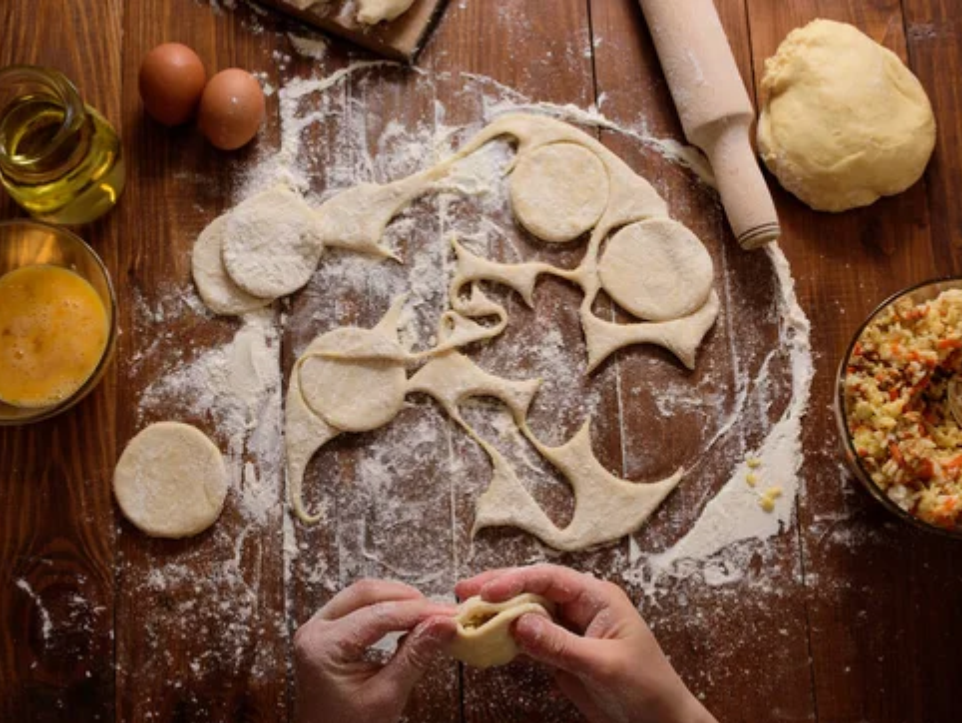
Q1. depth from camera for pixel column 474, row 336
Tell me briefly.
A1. Approximately 101.9cm.

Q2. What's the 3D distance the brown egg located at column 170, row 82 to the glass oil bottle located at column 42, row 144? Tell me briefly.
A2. Just about 9.0cm.

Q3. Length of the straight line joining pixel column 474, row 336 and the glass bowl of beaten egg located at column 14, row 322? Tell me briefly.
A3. 29.5cm or so.

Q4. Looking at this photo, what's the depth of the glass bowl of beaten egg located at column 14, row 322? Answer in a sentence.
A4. The glass bowl of beaten egg located at column 14, row 322 sits about 100.2cm away.

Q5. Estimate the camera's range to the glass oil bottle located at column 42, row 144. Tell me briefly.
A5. About 99.4cm from the camera.

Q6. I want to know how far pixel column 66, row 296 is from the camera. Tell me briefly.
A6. Somewhere near 100.2cm.

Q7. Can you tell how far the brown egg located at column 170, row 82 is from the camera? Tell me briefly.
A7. Estimated at 100.5cm.

